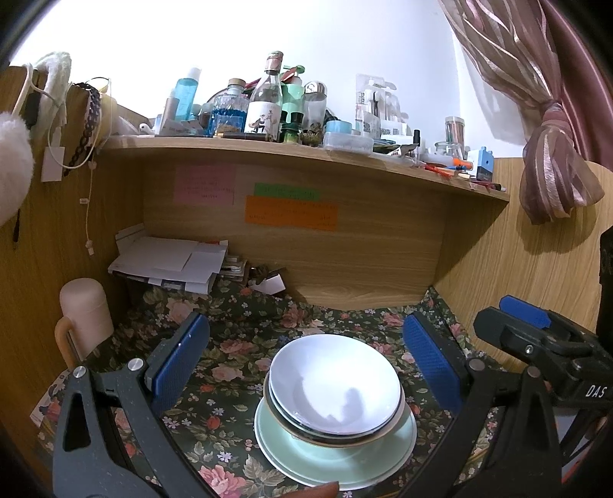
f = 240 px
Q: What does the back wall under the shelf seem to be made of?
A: Wood or wood-look panel
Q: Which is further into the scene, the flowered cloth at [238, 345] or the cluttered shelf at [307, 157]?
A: flowered cloth
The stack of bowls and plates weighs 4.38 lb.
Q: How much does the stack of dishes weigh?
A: The stack of dishes weighs 4.38 lb.
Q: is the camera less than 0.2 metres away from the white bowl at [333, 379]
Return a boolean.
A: False
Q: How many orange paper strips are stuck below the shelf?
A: Just one
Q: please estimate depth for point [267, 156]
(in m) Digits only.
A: 0.324
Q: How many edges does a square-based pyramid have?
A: Eight edges
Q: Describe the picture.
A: A robot gripper's jaws are either side of stacked bowls and plates on a flowered cloth, with a cluttered wooden shelf behind and a gathered curtain at the upper right.
